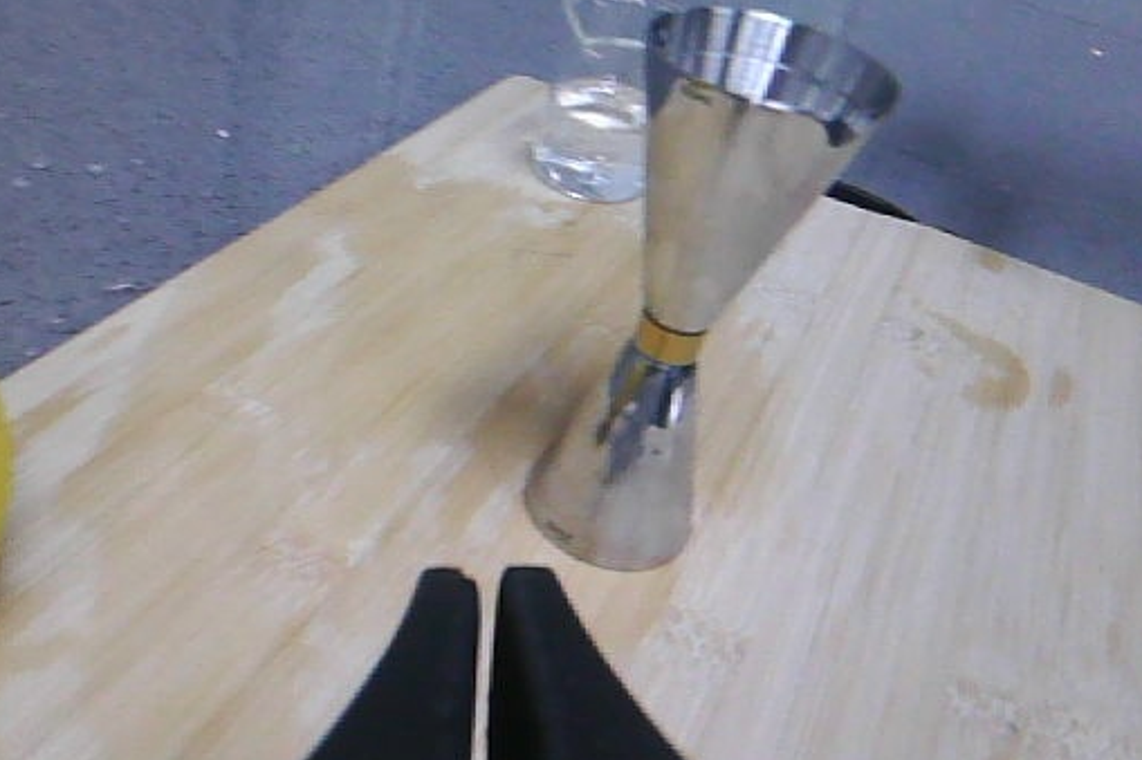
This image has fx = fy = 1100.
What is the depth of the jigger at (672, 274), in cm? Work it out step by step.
Real size ≈ 12.3 cm
Edges: (548, 537), (793, 20)
Apparent size = √((793 - 548)² + (537 - 20)²) = 572 px
Depth = focal length × real size / apparent size = 1100 × 12.3 / 572 = 23.7 cm
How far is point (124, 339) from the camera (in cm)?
28.3
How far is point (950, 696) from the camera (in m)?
0.237
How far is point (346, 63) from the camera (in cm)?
49.1
